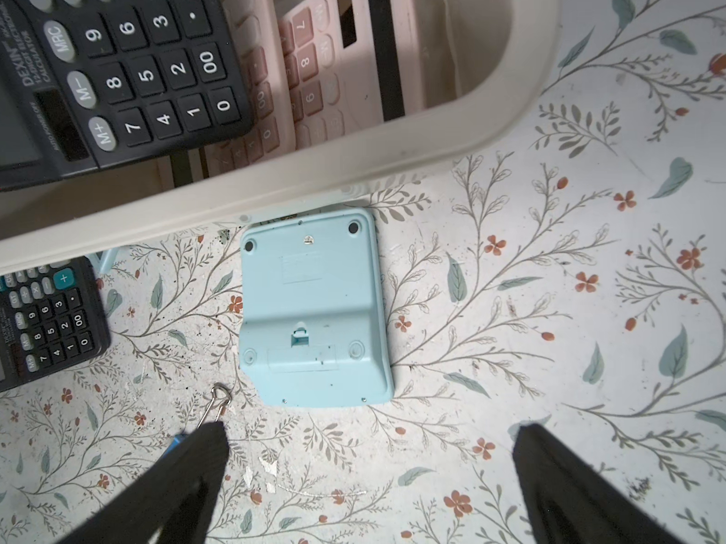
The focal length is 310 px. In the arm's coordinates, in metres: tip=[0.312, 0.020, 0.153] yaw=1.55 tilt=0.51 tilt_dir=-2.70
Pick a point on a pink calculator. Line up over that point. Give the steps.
Pink calculator: pixel (348, 37)
Spot straight below the gripper: (422, 330)
Offset right in the image ≈ -0.039 m
Offset up in the image ≈ 0.176 m
Image right, in the arm's axes = (cos(yaw), sin(yaw)) = (cos(1.55), sin(1.55)) = (0.021, 1.000)
Image up, in the arm's axes = (-sin(yaw), cos(yaw)) = (-1.000, 0.021)
Move = offset right × image right + offset up × image up = -0.039 × (0.021, 1.000) + 0.176 × (-1.000, 0.021) = (-0.177, -0.035) m
New position = tip + move = (0.312, 0.020) + (-0.177, -0.035) = (0.135, -0.015) m
Distance to move = √((-0.177)² + (-0.035)²) = 0.180 m
Lined up to begin with (within 0.02 m)? 0.180 ≥ 0.02, so no
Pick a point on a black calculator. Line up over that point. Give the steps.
Black calculator: pixel (27, 319)
Spot straight below the gripper: (422, 330)
Offset right in the image ≈ -0.409 m
Offset up in the image ≈ -0.010 m (measured in the arm's xy plane; from this camera angle, the point appears above the landing spot)
Image right, in the arm's axes = (cos(yaw), sin(yaw)) = (cos(1.55), sin(1.55)) = (0.021, 1.000)
Image up, in the arm's axes = (-sin(yaw), cos(yaw)) = (-1.000, 0.021)
Move = offset right × image right + offset up × image up = -0.409 × (0.021, 1.000) + (-0.010) × (-1.000, 0.021) = (0.001, -0.409) m
New position = tip + move = (0.312, 0.020) + (0.001, -0.409) = (0.313, -0.389) m
Distance to move = √(0.001² + (-0.409)²) = 0.409 m
Lined up to begin with (within 0.02 m)? 0.409 ≥ 0.02, so no
